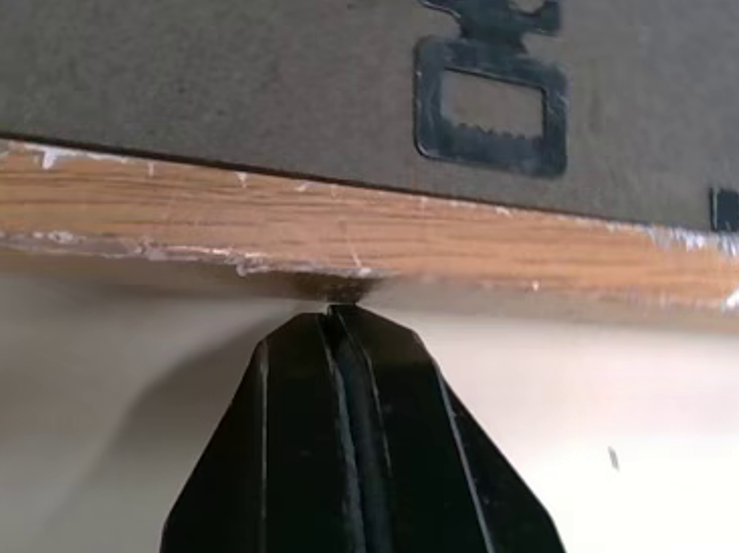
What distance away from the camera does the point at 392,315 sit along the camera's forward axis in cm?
9.6

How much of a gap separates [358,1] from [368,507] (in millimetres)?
56

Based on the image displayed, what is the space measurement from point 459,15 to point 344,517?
6.2 cm

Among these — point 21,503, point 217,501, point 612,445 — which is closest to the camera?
point 217,501

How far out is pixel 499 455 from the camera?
7.1cm

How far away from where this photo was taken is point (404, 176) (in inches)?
3.57

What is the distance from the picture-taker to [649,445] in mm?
127

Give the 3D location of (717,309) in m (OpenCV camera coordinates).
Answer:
(0.042, 0.004, 0.102)

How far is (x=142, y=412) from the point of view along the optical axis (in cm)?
9.7

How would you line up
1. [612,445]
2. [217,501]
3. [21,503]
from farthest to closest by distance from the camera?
[612,445] → [21,503] → [217,501]

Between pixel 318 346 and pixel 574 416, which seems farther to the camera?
pixel 574 416

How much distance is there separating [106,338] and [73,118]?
0.108ft

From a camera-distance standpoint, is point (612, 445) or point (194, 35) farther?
point (612, 445)

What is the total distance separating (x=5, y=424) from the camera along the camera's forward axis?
91mm

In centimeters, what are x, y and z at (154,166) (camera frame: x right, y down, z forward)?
(-1.9, -1.0, 7.0)

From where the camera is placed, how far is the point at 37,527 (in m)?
0.090

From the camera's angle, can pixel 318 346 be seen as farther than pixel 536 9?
No

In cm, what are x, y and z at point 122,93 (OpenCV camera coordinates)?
(-2.4, -1.8, 7.5)

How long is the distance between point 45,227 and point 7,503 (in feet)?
0.135

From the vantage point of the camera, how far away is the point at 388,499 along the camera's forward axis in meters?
0.064

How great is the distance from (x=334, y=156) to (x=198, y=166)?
0.019m

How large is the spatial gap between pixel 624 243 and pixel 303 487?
0.051 m

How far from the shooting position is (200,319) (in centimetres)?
9.6
